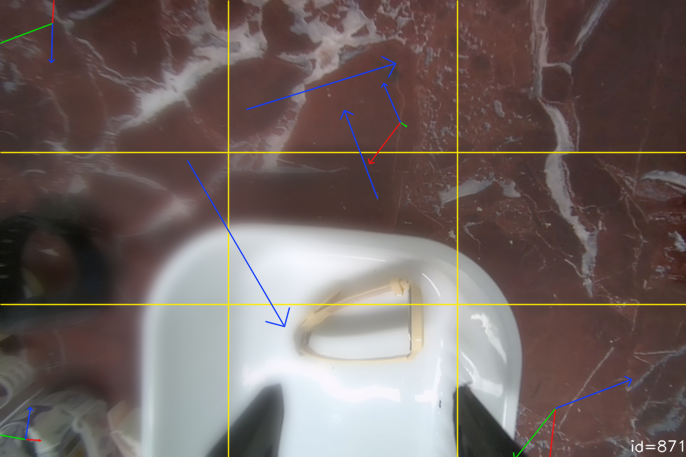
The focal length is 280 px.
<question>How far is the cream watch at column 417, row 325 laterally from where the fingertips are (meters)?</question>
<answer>0.028 m to the right</answer>
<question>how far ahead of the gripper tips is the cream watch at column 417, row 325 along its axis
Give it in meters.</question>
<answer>Roughly 0.051 m</answer>
